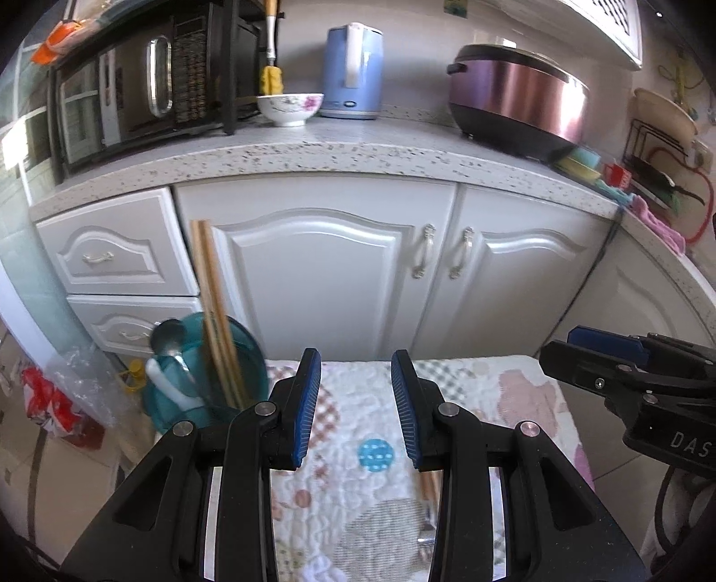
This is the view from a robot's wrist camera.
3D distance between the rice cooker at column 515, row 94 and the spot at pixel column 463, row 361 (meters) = 0.48
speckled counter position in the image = column 358, row 148
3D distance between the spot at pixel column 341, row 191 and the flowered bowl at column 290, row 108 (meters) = 0.19
